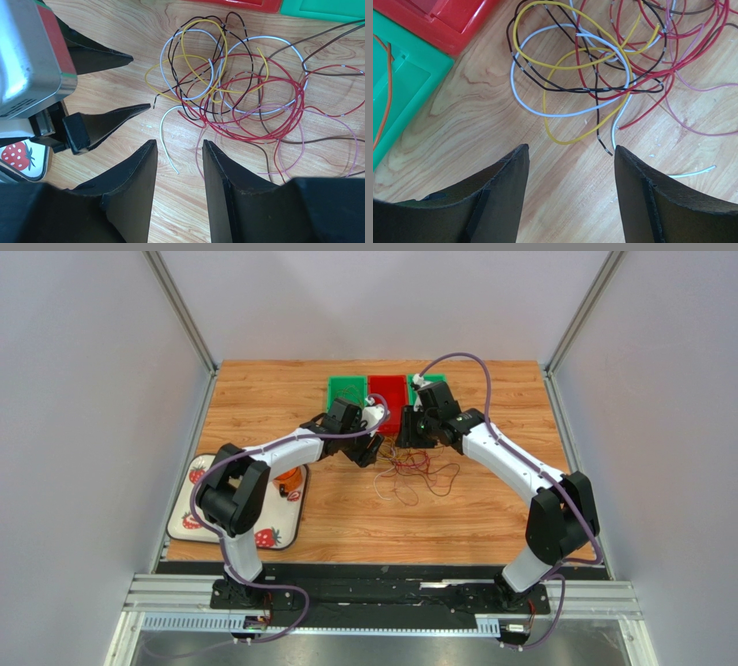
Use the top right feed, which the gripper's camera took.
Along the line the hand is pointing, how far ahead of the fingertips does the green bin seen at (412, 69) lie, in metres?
0.039 metres
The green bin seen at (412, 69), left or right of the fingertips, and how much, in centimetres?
9.8 centimetres to the left
